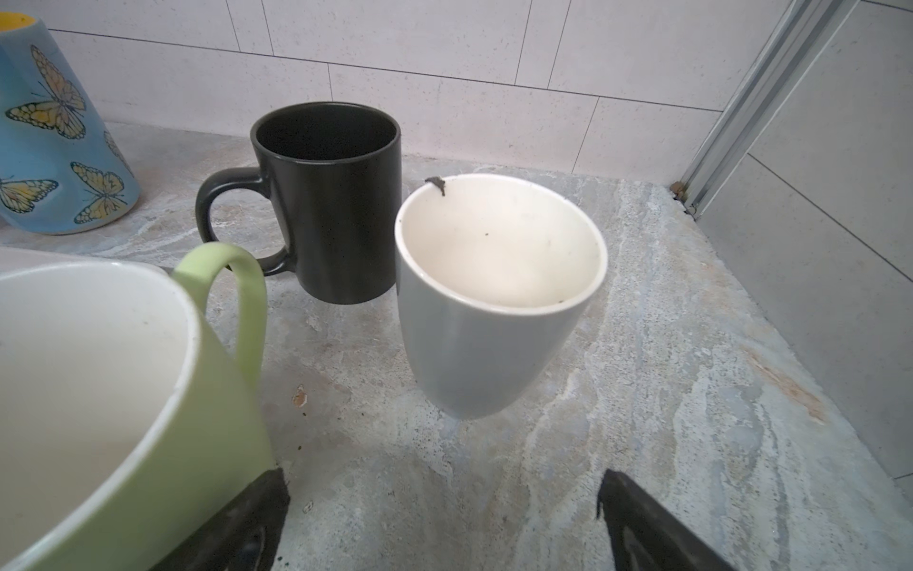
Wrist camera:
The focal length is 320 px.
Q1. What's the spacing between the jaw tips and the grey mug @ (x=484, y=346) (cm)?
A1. 4.4 cm.

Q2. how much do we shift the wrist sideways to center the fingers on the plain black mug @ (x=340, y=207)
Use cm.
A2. About 5.2 cm left.

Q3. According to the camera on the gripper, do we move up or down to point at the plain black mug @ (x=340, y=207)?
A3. Head up to aim at the plain black mug @ (x=340, y=207).

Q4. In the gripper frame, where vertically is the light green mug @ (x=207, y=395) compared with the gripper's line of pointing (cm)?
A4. Move 3.3 cm up.

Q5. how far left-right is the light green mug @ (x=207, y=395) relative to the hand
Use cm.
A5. Should be 5.8 cm left.

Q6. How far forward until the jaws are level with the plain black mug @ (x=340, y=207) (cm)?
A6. Looks like 11.8 cm.

